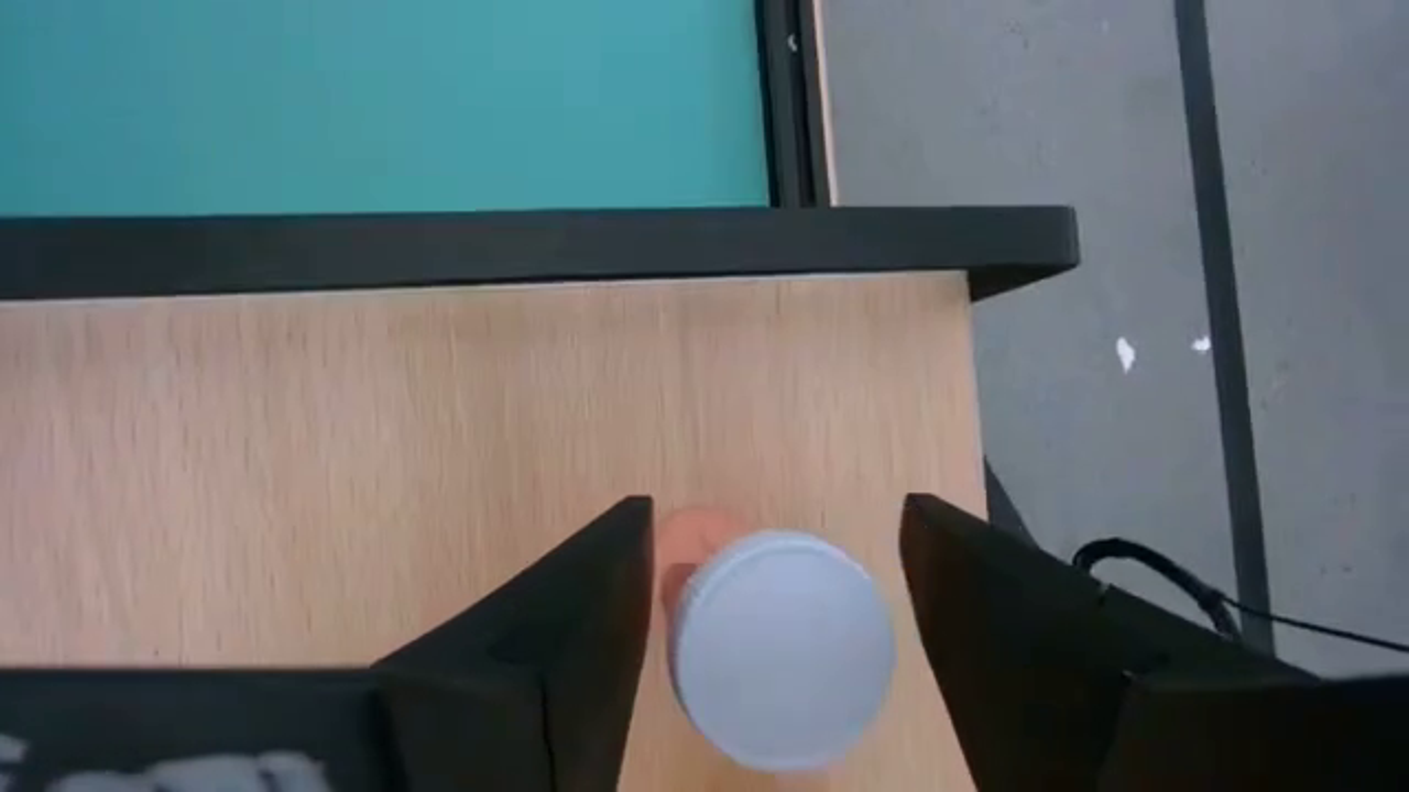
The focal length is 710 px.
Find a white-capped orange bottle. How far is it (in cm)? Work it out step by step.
Position in the image: (784, 647)
Edge pixels: (672, 651), (894, 651)
Size in the image = 894 - 672 = 222 px
Actual size ≈ 2.7 cm
Depth = focal length · actual size / size in the image = 710 · 2.7 / 222 = 8.6 cm
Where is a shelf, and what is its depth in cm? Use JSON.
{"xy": [331, 441], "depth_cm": 12.8}
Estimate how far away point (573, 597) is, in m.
0.071
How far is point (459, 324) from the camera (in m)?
0.134
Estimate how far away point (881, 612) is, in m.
0.085
